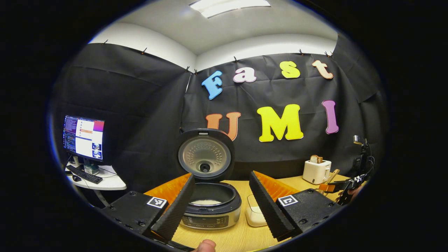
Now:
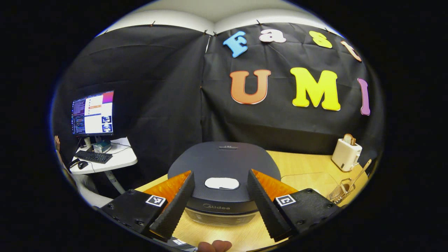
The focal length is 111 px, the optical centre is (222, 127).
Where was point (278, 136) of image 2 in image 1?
[249, 169]
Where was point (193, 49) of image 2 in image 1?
[175, 88]
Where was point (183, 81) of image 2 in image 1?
[165, 120]
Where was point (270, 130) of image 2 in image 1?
[242, 164]
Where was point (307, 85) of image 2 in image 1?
[272, 122]
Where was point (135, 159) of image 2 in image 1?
[124, 185]
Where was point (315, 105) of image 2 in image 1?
[279, 138]
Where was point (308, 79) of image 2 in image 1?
[272, 117]
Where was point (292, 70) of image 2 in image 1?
[258, 110]
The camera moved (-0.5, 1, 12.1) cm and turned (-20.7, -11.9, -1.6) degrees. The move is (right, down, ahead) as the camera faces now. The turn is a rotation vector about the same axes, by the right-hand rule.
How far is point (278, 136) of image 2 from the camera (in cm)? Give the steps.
Same point in image 1: (249, 169)
Lens distortion: too large to triangulate
Depth ≈ 64.2 cm
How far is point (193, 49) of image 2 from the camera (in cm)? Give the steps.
Same point in image 1: (175, 88)
Lens distortion: too large to triangulate
Depth ≈ 76.4 cm
